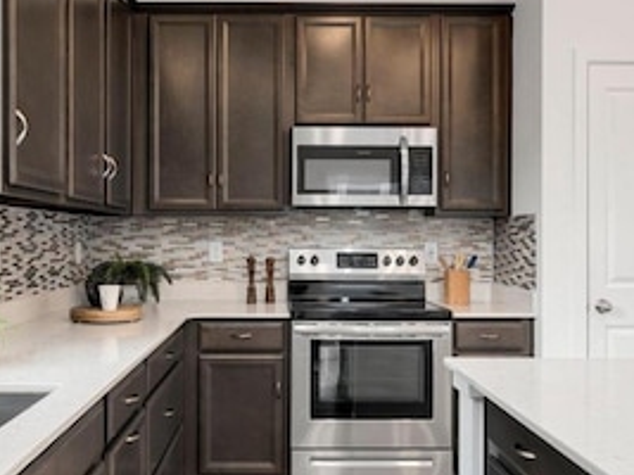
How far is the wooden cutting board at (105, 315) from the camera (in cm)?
297.9
